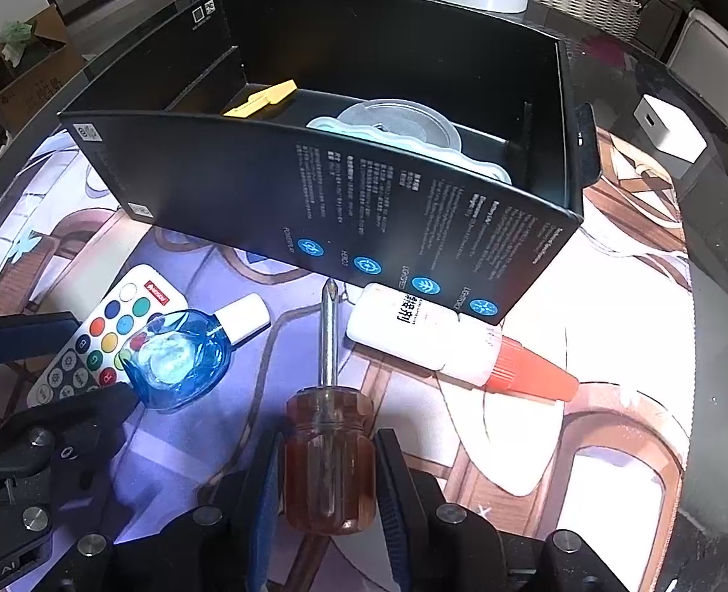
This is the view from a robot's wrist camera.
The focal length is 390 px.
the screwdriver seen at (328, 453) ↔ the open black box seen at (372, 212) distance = 69 mm
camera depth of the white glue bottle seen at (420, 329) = 124 mm
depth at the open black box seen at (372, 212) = 109 mm
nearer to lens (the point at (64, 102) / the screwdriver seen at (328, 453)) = the screwdriver seen at (328, 453)
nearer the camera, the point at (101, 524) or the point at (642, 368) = the point at (101, 524)
